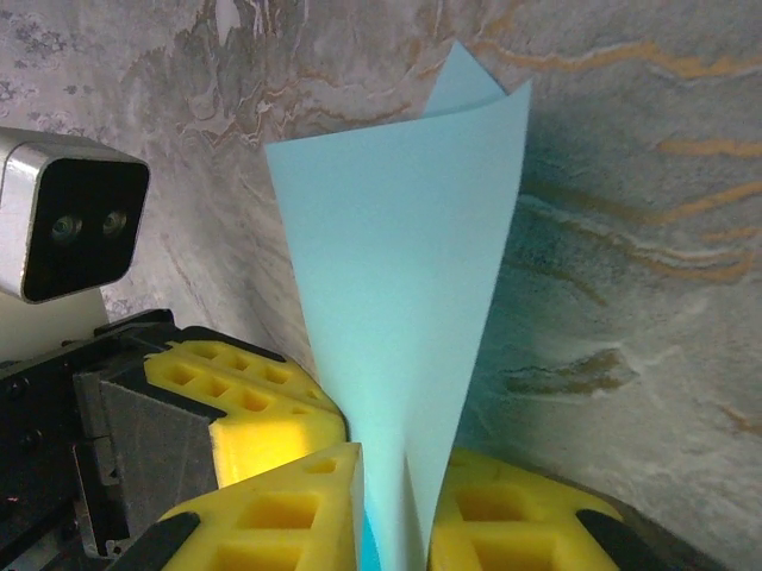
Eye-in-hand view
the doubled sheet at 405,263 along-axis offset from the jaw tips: 0.6 inches.
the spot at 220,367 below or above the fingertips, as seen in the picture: Above.
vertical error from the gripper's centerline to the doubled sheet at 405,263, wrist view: 1.5 inches up.
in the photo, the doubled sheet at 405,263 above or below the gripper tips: Above.
